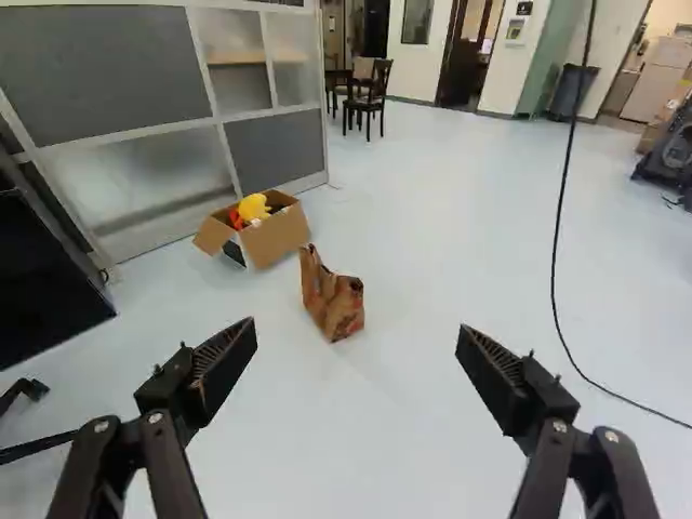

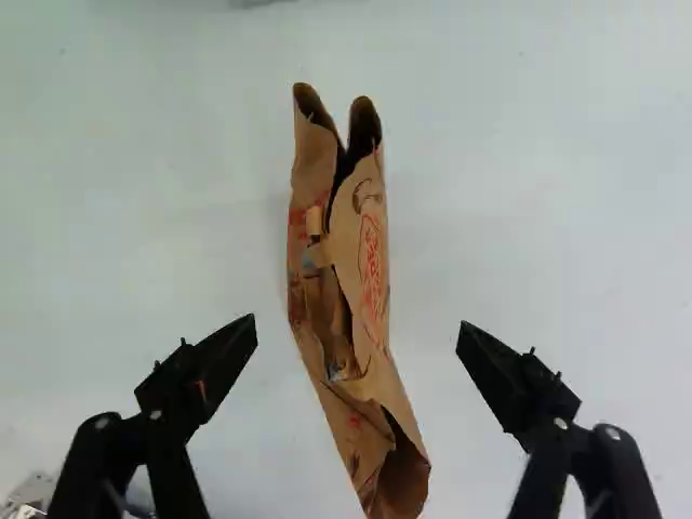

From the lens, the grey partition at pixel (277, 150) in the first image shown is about 1.93 meters away.
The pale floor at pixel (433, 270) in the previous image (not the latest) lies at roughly 1.53 meters from the camera.
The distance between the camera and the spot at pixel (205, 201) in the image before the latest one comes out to 1.76 meters.
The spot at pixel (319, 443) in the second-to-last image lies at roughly 0.86 meters from the camera.
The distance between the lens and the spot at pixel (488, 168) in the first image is 2.86 meters.
